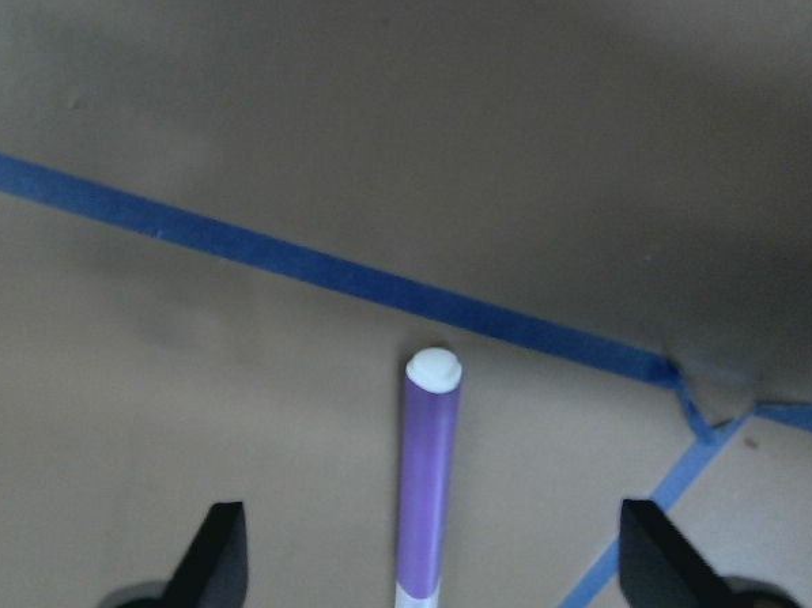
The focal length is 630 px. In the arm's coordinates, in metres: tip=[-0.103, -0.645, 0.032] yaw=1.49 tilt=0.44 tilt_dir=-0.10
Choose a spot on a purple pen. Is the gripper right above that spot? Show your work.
Purple pen: at (433, 382)
Spot straight below the gripper: (429, 433)
Gap right in the picture ≈ 0.000 m
Gap up in the picture ≈ 0.019 m
Picture right, in the arm's axes = (cos(yaw), sin(yaw)) = (cos(1.49), sin(1.49)) = (0.081, 0.997)
Picture up, in the arm's axes = (-sin(yaw), cos(yaw)) = (-0.997, 0.081)
Move = gap right · picture right + gap up · picture up = 0.000 · (0.081, 0.997) + 0.019 · (-0.997, 0.081) = (-0.019, 0.002) m
Target = tip + move = (-0.103, -0.645) + (-0.019, 0.002) = (-0.122, -0.643) m
Distance to move = √((-0.019)² + 0.002²) = 0.019 m
Lined up (within 0.02 m)? 0.019 < 0.02, so yes
